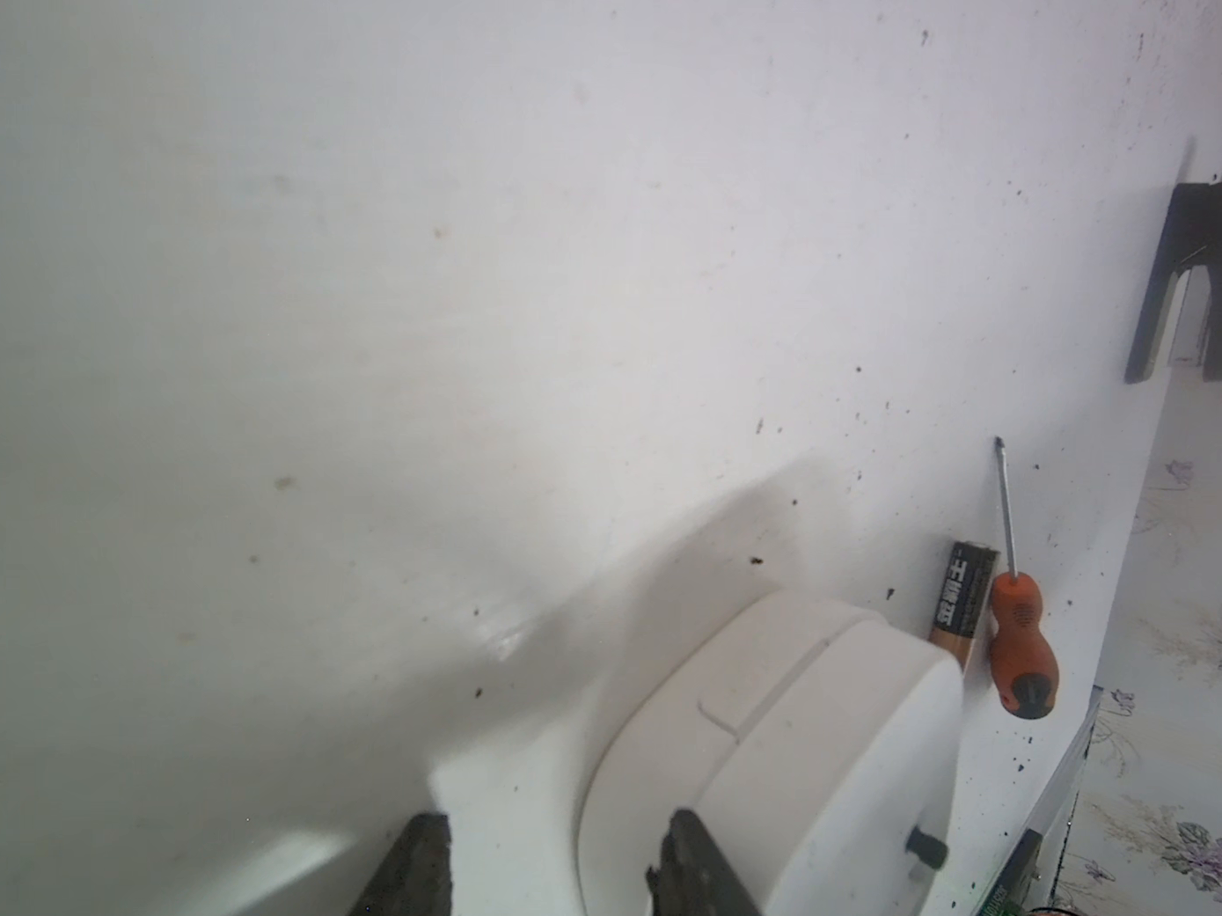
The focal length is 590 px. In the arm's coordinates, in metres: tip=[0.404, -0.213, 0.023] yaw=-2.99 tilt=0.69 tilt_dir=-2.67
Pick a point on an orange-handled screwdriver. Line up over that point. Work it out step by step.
Orange-handled screwdriver: at (1023, 660)
Where the gripper would land: (514, 791)
Gap right in the image ~ 0.279 m
Gap up in the image ~ -0.068 m (as if seen from straight overhead; perspective puts the point's pixel above the landing spot)
Image right, in the arm's axes = (cos(yaw), sin(yaw)) = (cos(-2.99), sin(-2.99)) = (-0.989, -0.151)
Image up, in the arm's axes = (-sin(yaw), cos(yaw)) = (0.151, -0.989)
Move = gap right * image right + gap up * image up = 0.279 * (-0.989, -0.151) + (-0.068) * (0.151, -0.989) = (-0.286, 0.025) m
Target = tip + move = (0.404, -0.213) + (-0.286, 0.025) = (0.118, -0.188) m
Length of the move = sqrt((-0.286)**2 + 0.025**2) = 0.287 m
Already lined up (within 0.02 m)? 0.287 >= 0.02, so no
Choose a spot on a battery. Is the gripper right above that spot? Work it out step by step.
Battery: at (970, 565)
Where the gripper would land: (514, 791)
Gap right in the image ~ 0.200 m
Gap up in the image ~ -0.005 m (as if seen from straight overhead; perspective puts the point's pixel above the landing spot)
Image right, in the arm's axes = (cos(yaw), sin(yaw)) = (cos(-2.99), sin(-2.99)) = (-0.989, -0.151)
Image up, in the arm's axes = (-sin(yaw), cos(yaw)) = (0.151, -0.989)
Move = gap right * image right + gap up * image up = 0.200 * (-0.989, -0.151) + (-0.005) * (0.151, -0.989) = (-0.199, -0.025) m
Target = tip + move = (0.404, -0.213) + (-0.199, -0.025) = (0.205, -0.238) m
Length of the move = sqrt((-0.199)**2 + (-0.025)**2) = 0.201 m
Lined up (within 0.02 m)? 0.201 >= 0.02, so no
